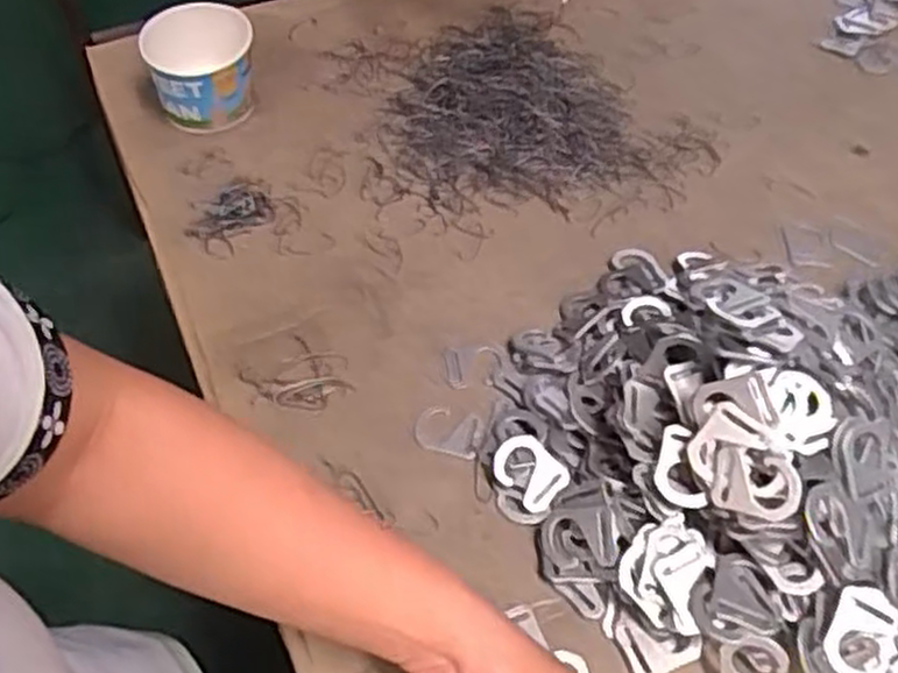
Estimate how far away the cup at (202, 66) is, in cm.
76.3
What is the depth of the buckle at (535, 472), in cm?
55.3
